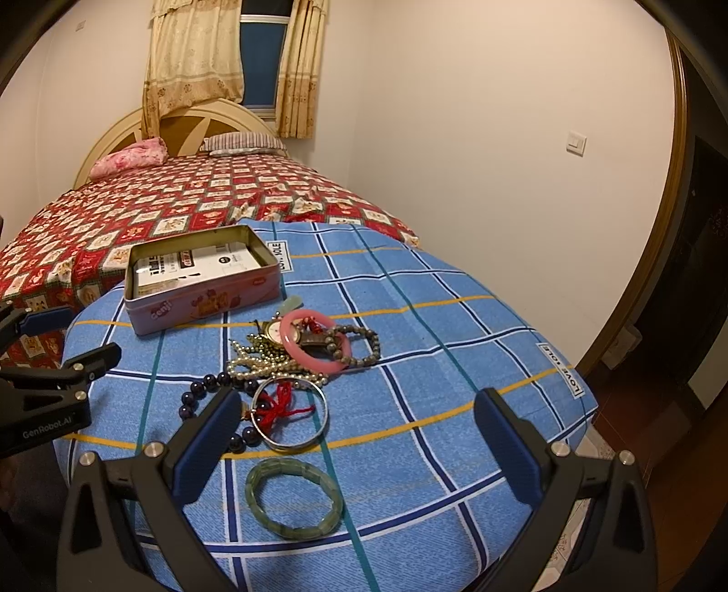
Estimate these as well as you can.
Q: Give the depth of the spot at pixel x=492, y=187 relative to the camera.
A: 45.7 in
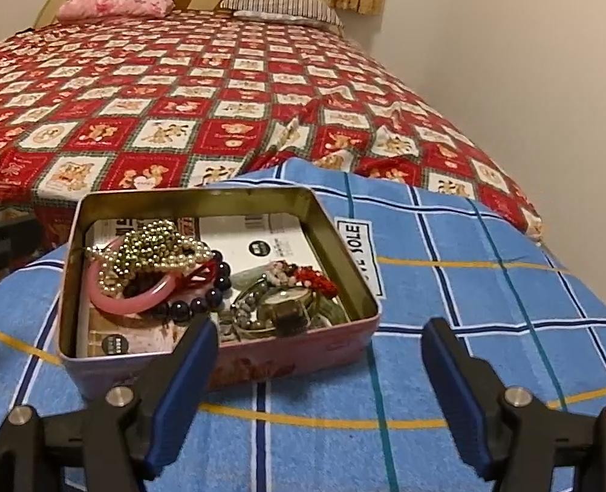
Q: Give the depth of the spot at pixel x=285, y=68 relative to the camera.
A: 33.5 in
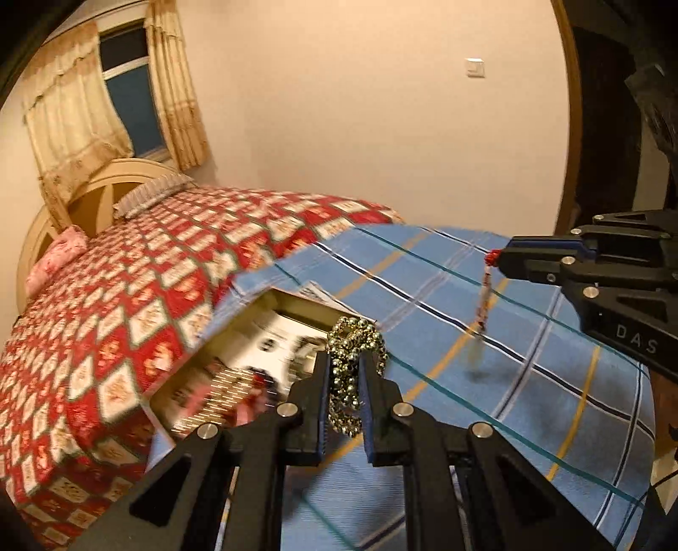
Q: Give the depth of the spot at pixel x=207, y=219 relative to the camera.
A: 29.2 in
